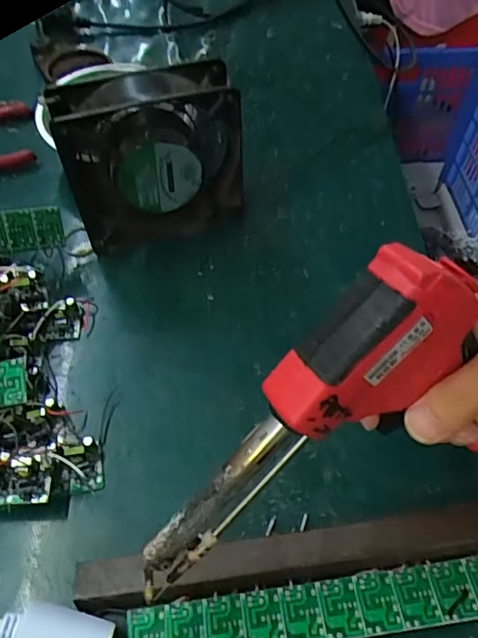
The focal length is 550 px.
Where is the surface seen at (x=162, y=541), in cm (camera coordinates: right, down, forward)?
(-3.2, 9.4, 23.0)

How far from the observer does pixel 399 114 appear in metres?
1.169

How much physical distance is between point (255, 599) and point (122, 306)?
0.712 feet

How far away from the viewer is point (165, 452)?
1.083 feet

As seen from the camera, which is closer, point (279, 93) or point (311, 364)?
point (311, 364)

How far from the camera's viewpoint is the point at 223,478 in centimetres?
22.4

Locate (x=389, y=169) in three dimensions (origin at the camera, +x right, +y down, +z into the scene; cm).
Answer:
(12.6, -12.5, 46.0)

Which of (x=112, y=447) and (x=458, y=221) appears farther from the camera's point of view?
(x=458, y=221)

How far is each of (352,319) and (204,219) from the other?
238 mm

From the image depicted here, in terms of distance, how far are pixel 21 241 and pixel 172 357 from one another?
136mm

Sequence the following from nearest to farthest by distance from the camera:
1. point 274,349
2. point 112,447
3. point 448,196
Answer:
point 112,447, point 274,349, point 448,196

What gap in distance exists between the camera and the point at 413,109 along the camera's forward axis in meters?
1.197

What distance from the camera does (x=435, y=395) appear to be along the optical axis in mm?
234

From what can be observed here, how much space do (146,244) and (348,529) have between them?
251mm

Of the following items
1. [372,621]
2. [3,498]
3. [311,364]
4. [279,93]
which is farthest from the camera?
[279,93]

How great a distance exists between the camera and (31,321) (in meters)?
0.377

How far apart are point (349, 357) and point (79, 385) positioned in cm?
21.6

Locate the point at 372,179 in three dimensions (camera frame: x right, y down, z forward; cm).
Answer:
(10.9, -11.3, 44.4)

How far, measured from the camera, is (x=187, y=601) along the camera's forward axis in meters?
0.273

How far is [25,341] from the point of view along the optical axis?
0.368 meters

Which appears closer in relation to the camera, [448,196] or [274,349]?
[274,349]

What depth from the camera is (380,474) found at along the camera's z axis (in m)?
0.320

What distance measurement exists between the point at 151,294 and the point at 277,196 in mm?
128
